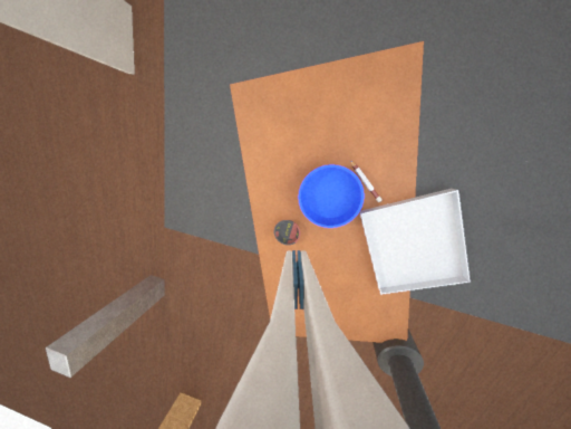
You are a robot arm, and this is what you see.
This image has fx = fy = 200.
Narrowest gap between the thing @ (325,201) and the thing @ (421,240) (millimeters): 10
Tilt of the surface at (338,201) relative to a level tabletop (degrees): 0
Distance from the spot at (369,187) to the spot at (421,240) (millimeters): 137
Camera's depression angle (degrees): 70
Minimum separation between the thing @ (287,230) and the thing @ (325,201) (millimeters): 31
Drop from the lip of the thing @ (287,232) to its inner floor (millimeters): 10
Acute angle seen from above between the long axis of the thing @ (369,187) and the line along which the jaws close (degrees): 51
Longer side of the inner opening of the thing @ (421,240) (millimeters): 164
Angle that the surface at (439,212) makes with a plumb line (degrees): 90
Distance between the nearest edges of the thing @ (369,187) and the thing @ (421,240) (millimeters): 9
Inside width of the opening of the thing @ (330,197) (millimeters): 100
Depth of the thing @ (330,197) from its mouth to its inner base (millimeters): 25
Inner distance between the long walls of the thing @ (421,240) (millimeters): 143
